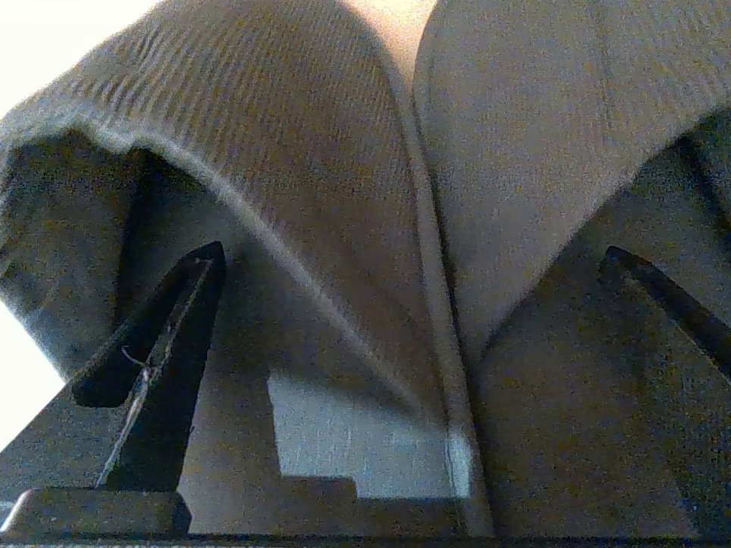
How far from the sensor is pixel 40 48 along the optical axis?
0.181 m

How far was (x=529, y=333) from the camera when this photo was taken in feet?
0.306

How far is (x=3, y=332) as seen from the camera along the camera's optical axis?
14.4 cm

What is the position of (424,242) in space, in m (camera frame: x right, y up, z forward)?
(0.012, 0.006, 0.098)

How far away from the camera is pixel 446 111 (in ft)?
0.346

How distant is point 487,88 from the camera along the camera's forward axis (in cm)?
9.9

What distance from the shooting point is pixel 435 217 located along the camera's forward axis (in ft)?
0.332

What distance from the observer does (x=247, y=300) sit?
0.094 meters

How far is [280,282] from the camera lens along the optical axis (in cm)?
9.4
